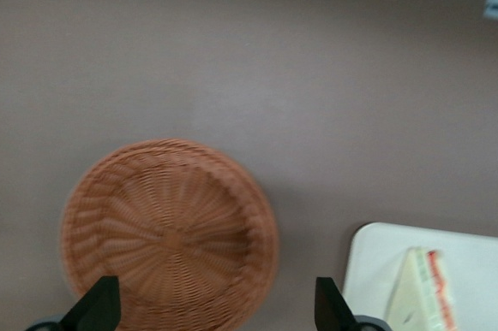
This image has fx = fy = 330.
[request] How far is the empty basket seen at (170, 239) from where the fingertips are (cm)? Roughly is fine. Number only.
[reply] 34
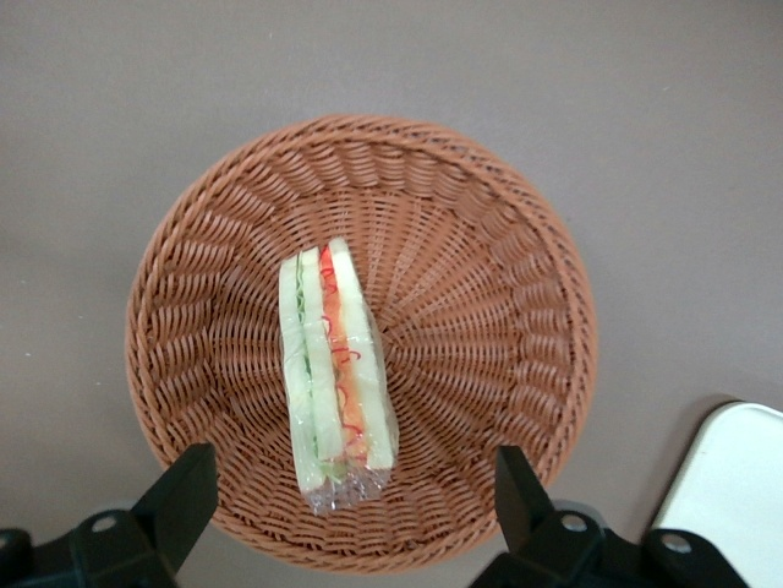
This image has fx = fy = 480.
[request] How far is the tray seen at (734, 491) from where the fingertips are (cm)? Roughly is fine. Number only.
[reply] 36
